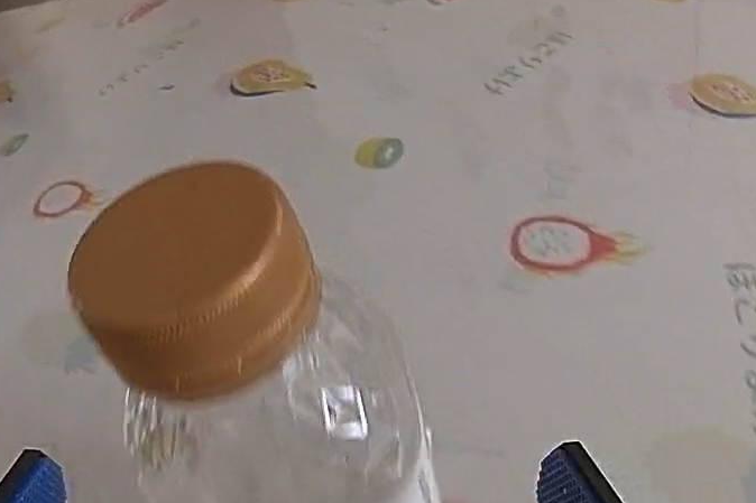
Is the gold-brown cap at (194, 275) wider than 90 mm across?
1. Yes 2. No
2.
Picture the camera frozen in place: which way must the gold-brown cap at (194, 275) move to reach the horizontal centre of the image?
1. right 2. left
1.
